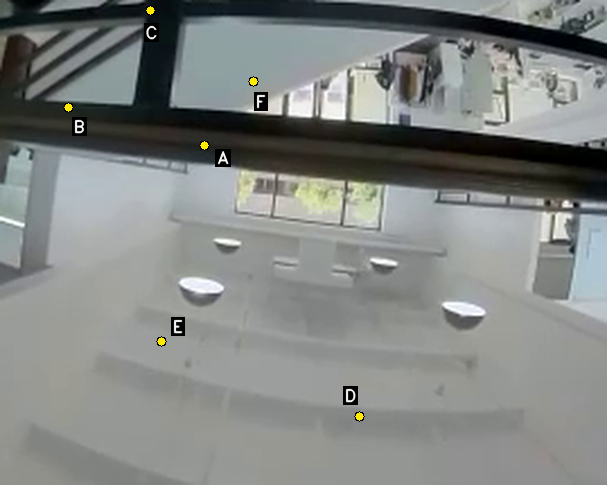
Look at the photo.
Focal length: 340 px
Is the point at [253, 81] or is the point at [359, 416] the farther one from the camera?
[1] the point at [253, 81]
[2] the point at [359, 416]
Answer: 2
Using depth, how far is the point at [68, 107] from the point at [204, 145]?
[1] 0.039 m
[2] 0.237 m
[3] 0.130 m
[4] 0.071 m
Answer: 2
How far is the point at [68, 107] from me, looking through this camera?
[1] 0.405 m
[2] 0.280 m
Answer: 1
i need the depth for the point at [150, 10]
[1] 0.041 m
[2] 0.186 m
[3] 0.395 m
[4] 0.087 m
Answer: 3
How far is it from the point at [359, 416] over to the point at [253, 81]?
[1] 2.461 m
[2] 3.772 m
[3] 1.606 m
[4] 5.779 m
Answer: 2
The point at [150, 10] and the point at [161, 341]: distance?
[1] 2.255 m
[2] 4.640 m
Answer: 2
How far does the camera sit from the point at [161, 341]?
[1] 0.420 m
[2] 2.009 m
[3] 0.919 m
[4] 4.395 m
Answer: 4
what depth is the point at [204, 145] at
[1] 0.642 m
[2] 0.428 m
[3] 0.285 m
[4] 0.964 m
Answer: 2
